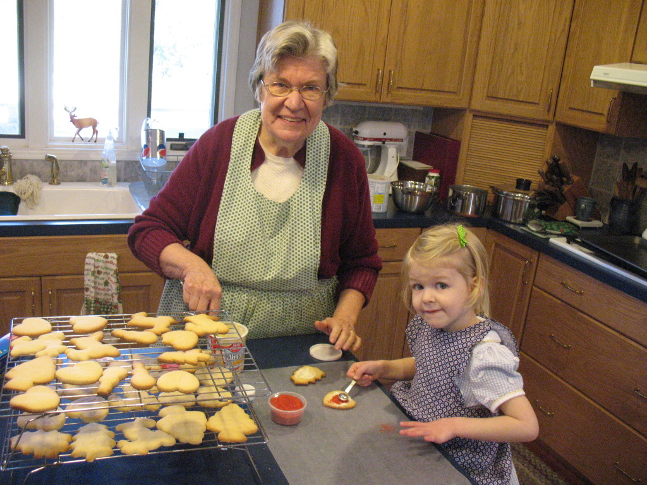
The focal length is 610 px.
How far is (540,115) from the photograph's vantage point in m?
3.05

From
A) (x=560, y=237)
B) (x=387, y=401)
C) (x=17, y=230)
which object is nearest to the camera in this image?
(x=387, y=401)

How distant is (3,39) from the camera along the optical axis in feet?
8.94

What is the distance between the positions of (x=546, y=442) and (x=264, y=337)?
5.65ft

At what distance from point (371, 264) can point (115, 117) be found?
73.3 inches

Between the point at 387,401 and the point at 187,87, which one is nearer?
the point at 387,401

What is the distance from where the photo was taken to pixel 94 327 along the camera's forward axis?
116cm

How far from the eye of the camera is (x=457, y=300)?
1.29 m

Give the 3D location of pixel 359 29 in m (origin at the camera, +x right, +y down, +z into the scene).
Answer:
(0.17, -1.01, 2.88)

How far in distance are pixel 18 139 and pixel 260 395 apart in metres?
2.18

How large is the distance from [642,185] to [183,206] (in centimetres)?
217

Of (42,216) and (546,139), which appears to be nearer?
(42,216)

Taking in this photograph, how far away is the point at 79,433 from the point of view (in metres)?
0.97

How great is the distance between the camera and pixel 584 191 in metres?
3.08

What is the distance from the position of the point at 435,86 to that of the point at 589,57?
2.38ft

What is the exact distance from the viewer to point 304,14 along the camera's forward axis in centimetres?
277

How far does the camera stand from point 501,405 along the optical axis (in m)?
1.20

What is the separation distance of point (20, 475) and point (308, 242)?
86 cm

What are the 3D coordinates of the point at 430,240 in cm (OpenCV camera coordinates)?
(23, 0, 133)

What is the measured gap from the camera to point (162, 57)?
3.03 meters

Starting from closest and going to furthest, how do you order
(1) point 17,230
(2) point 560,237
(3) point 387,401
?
(3) point 387,401, (1) point 17,230, (2) point 560,237

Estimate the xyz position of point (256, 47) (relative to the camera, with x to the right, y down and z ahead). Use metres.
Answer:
(-0.35, -1.01, 3.13)

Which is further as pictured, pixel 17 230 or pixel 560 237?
pixel 560 237
